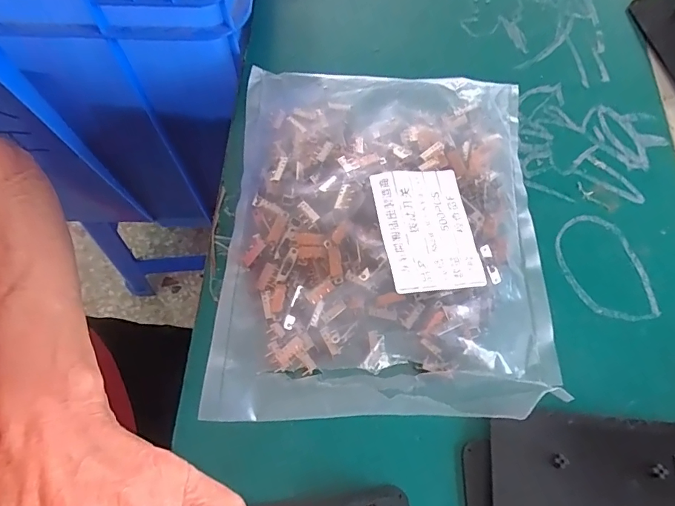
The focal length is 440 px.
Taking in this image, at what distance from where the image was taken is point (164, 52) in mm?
314

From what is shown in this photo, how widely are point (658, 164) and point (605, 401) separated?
0.164m

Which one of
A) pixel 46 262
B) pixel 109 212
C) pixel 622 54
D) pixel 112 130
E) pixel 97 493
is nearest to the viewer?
pixel 97 493

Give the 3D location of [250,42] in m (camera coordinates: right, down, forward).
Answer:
(-0.063, -0.153, 0.324)

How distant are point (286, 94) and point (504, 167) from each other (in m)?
0.142

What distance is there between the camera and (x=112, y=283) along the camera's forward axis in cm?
105.1

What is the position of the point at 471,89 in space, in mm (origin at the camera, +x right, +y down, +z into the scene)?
(85, -103, 278)

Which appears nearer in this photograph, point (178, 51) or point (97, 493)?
point (97, 493)

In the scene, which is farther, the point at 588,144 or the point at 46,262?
the point at 588,144

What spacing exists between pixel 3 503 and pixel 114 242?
75.2 centimetres

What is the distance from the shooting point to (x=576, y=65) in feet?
1.052

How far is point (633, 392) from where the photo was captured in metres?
0.231

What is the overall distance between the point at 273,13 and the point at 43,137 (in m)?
0.246

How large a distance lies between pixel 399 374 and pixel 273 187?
0.123 m

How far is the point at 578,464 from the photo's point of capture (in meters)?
0.209

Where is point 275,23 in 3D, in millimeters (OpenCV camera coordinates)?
(-47, -174, 339)

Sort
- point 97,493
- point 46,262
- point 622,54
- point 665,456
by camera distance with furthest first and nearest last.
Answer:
point 622,54 → point 46,262 → point 665,456 → point 97,493

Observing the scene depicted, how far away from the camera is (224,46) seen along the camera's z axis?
315 millimetres

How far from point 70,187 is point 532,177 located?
1.617 feet

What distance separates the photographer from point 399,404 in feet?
0.735

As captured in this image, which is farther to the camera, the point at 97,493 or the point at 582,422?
the point at 582,422

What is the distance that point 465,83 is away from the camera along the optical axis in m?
0.275

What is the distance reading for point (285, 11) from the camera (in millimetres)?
341
